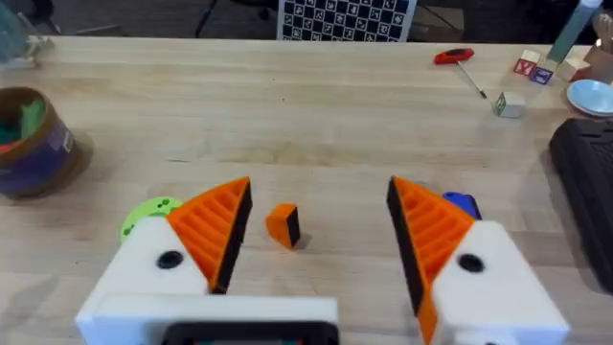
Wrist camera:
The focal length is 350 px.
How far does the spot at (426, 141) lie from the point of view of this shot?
Approximately 55 centimeters
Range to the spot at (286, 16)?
Approximately 169 centimeters
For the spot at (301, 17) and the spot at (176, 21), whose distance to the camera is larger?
The spot at (176, 21)
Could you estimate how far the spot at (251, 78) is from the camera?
Approximately 65 centimeters
